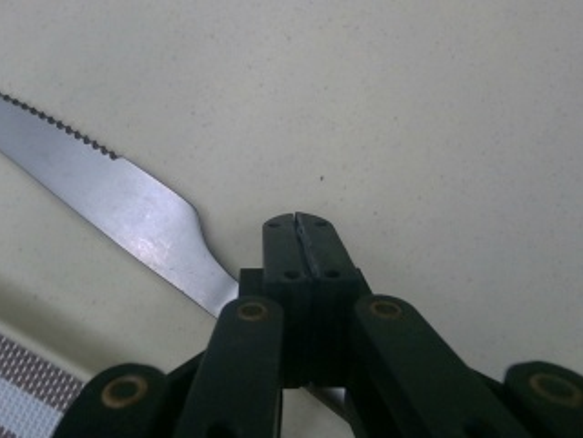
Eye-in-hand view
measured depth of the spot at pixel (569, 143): 13 cm
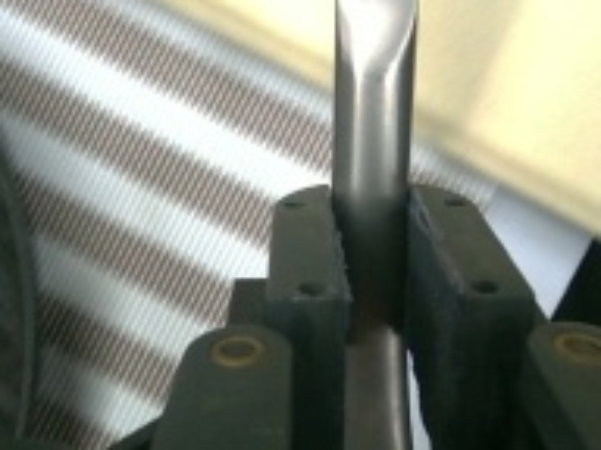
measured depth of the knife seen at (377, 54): 9 cm
